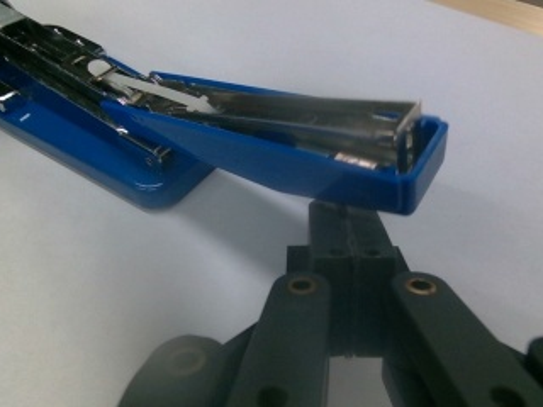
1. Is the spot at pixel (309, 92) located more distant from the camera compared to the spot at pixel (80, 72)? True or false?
True.
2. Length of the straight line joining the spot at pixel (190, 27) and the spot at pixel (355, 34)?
About 10.0 centimetres.
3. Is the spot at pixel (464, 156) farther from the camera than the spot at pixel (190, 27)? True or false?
False.
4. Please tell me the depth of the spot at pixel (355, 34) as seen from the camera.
21.9 centimetres or so.
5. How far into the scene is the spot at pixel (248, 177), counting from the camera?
I'd say 9.4 centimetres.
